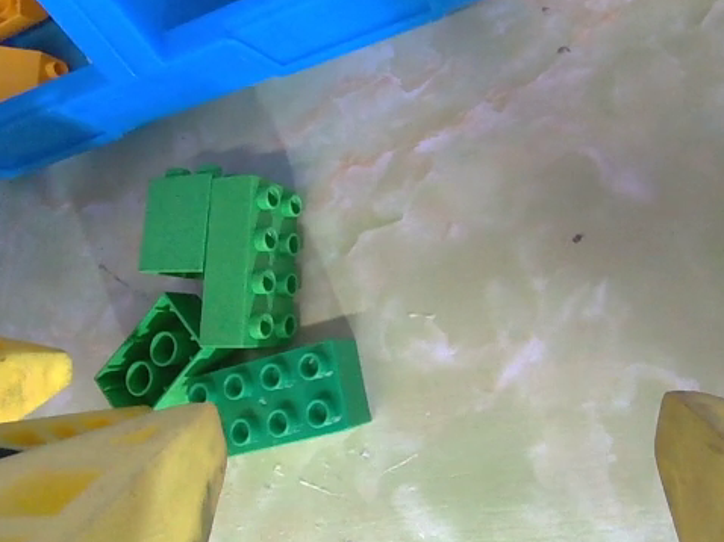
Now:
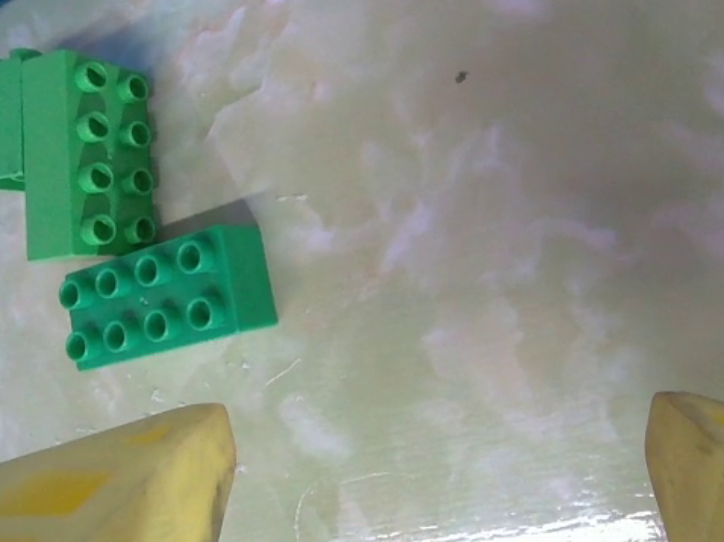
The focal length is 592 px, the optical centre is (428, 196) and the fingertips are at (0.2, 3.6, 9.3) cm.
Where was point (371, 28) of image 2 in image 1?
[503, 186]
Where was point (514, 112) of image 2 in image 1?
[620, 274]
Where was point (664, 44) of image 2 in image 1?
out of view
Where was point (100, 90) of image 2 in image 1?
[273, 208]
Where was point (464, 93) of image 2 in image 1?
[579, 251]
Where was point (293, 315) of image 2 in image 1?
[413, 415]
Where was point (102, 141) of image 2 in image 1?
[269, 251]
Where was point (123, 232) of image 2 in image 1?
[273, 327]
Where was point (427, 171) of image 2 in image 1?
[543, 311]
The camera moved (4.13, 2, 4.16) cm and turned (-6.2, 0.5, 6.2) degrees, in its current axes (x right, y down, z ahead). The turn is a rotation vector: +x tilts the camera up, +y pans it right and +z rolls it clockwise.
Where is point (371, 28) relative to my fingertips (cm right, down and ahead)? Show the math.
In image 1: (503, 186)
Lens distortion: small
Corrected for the turn = (503, 186) rotated by (6.2, -0.5, -6.2) degrees = (493, 114)
Shift in x = 493 − 371 = 122 px
Pixels from centre = 493 − 428 = 65 px
Depth = (focal length × move right − pixels from centre × move ahead) / shift = (592 × 4.13 − 65 × 4.16) / 122 = (2444.96 − 270.4) / 122 = 2174.56 / 122 = 17.8 cm
Right of the camera = (x − centre x) × depth / focal length = (371 − 428) × 17.8 / 592 = -1.7 cm
Down from the camera = (y − centre y) × depth / focal length = (28 − 196) × 17.8 / 592 = -5.1 cm
From the fingertips = (right, down, depth) − fingertips = (-1.7, -5.1, 17.8) − (0.2, 3.6, 9.3) = (-1.9, -8.7, 8.5) cm
If I closed now, would that point be between the fingertips? no
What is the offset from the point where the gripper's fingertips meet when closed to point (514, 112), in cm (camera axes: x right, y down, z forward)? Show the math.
In image 1: (620, 274)
Lens distortion: small
Corrected for the turn = (620, 274) rotated by (6.2, -0.5, -6.2) degrees = (617, 189)
Shift in x = 617 − 514 = 103 px
Pixels from centre = 617 − 428 = 189 px
Depth = (focal length × move right − pixels from centre × move ahead) / shift = (592 × 4.13 − 189 × 4.16) / 103 = (2444.96 − 786.24) / 103 = 1658.72 / 103 = 16.1 cm
Right of the camera = (x − centre x) × depth / focal length = (514 − 428) × 16.1 / 592 = 2.3 cm
Down from the camera = (y − centre y) × depth / focal length = (112 − 196) × 16.1 / 592 = -2.3 cm
From the fingertips = (right, down, depth) − fingertips = (2.3, -2.3, 16.1) − (0.2, 3.6, 9.3) = (2.1, -5.9, 6.8) cm
If I closed now, would that point be between the fingertips? no
